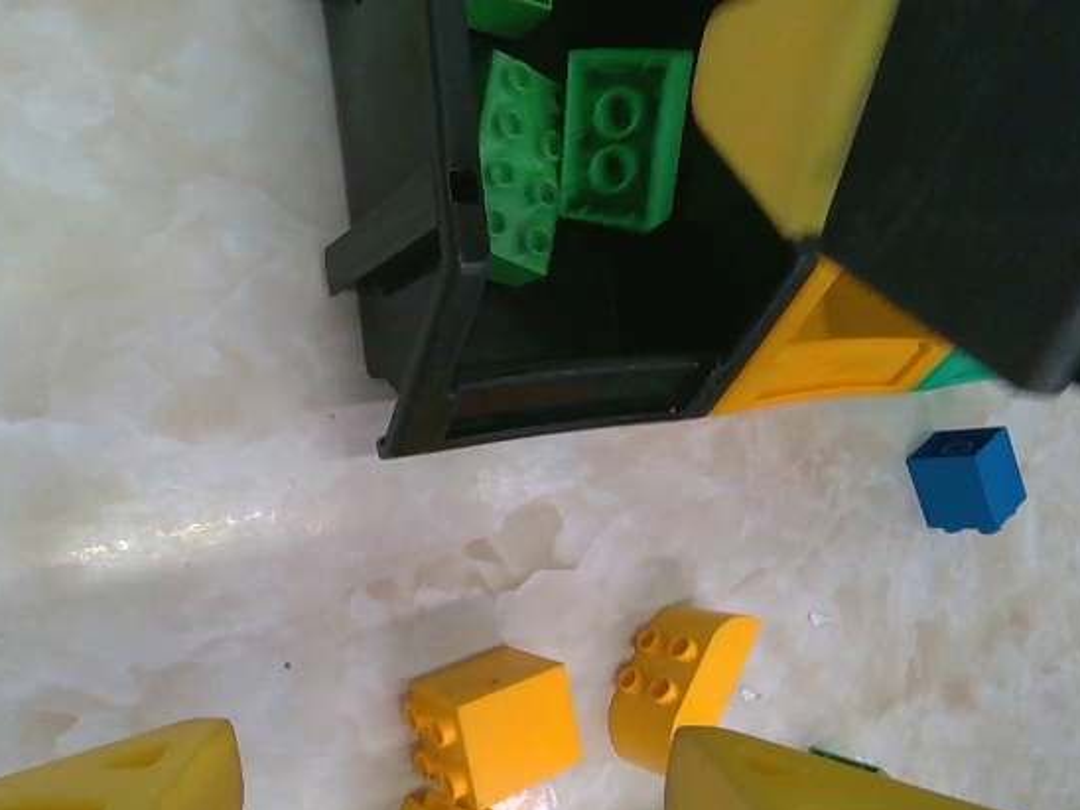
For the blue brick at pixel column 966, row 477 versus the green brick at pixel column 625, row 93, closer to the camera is the green brick.
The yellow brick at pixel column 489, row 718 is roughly 51 mm across.
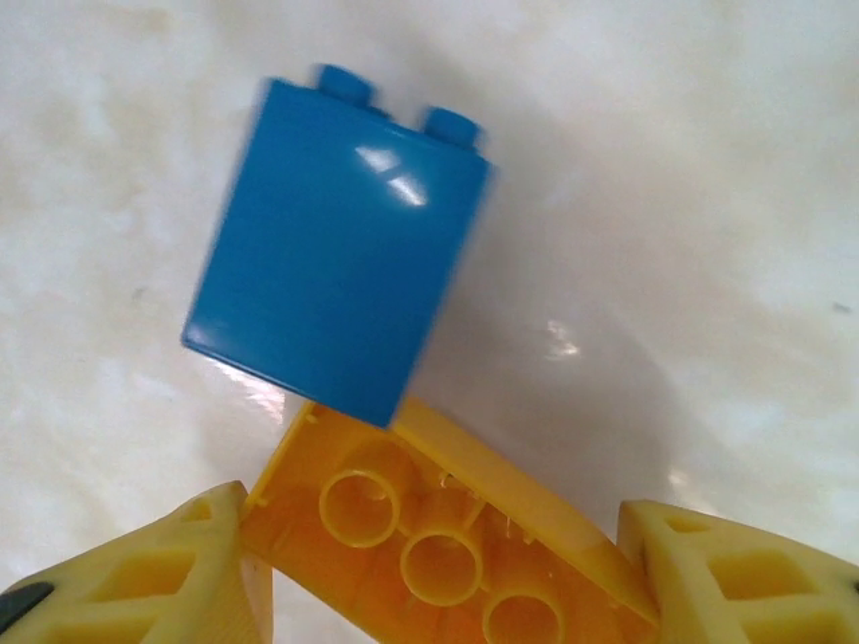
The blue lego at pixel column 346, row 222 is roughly 30 mm across.
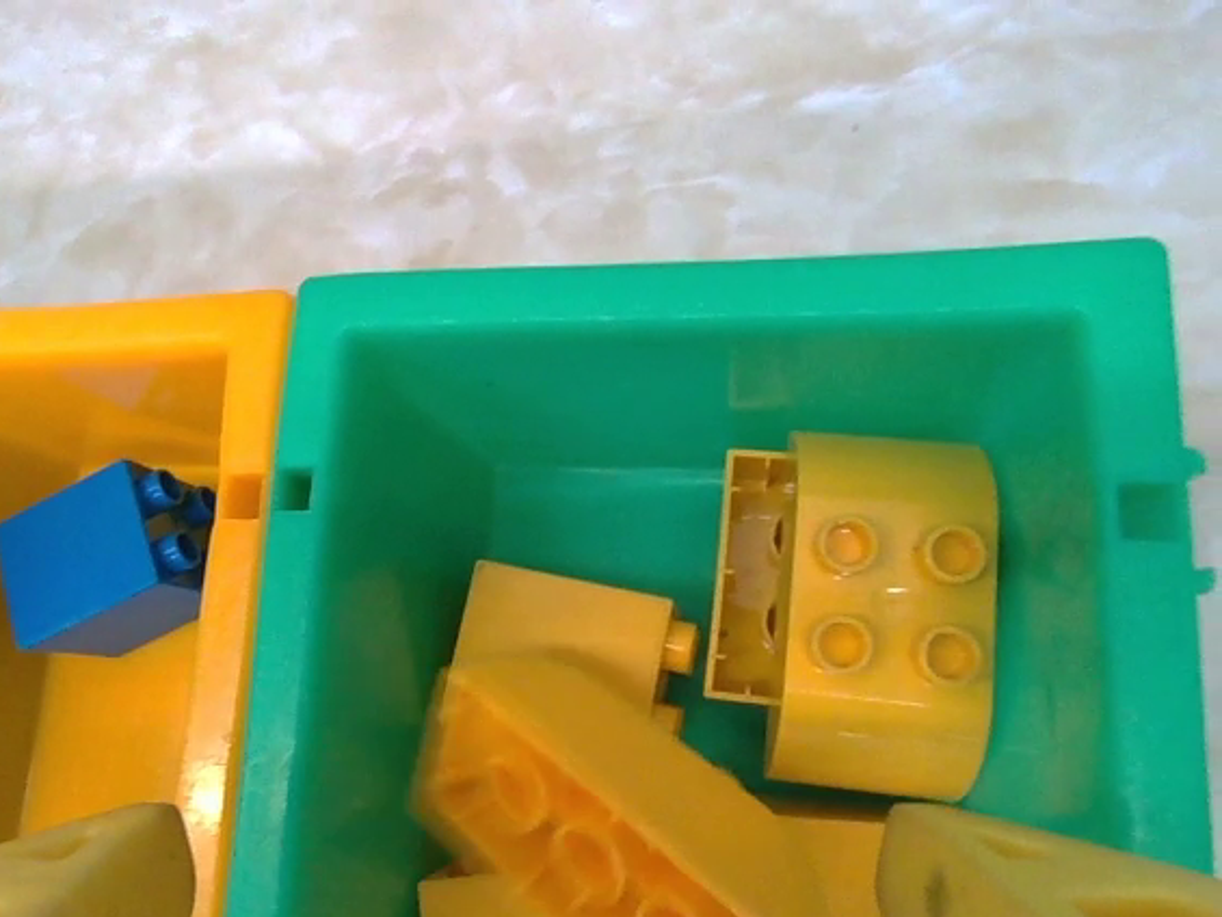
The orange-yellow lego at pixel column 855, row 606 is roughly 47 mm across.
